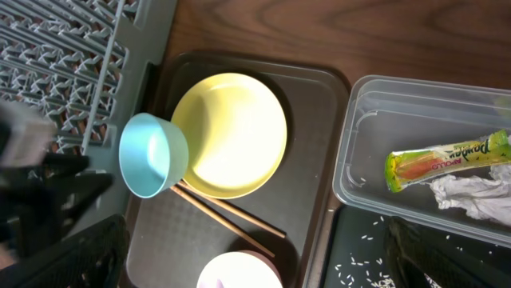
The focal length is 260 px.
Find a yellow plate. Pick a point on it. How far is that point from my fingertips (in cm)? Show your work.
Where the fingertips would meet: pixel (252, 238), depth ≈ 9.5 cm
Yellow plate: pixel (229, 119), depth ≈ 40.1 cm
Forward = object depth − fingertip depth = 40.1 − 9.5 = 30.6 cm
Right of the fingertips ≈ -3.6 cm
Down from the fingertips ≈ -7.1 cm
Straight-line distance = √(forward² + right² + down²) = √(30.6² + (-3.6)² + (-7.1)²) = 31.6 cm
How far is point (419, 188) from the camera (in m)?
0.312
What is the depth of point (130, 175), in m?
0.394
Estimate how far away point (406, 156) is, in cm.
31.1
